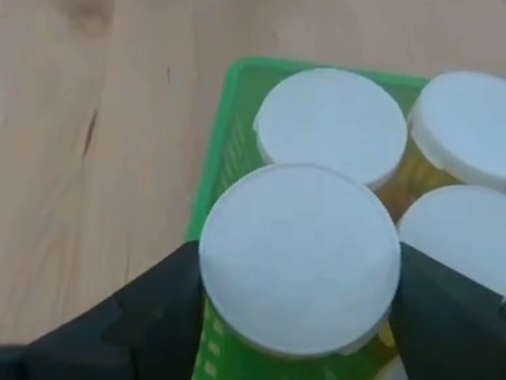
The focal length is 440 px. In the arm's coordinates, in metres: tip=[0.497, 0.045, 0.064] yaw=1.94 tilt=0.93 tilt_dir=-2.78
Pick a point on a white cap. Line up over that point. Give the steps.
White cap: pixel (298, 242)
Where the gripper would land: (290, 272)
Gap right in the picture ≈ 0.001 m
Gap up in the picture ≈ 0.001 m
Picture right, in the arm's axes = (cos(yaw), sin(yaw)) = (cos(1.94), sin(1.94)) = (-0.361, 0.933)
Picture up, in the arm's axes = (-sin(yaw), cos(yaw)) = (-0.933, -0.361)
Move = gap right × picture right + gap up × picture up = 0.001 × (-0.361, 0.933) + 0.001 × (-0.933, -0.361) = (-0.001, 0.001) m
New position = tip + move = (0.497, 0.045) + (-0.001, 0.001) = (0.496, 0.046) m
Distance to move = √((-0.001)² + 0.001²) = 0.001 m
Lined up to begin with (within 0.02 m)? 0.001 < 0.02, so yes
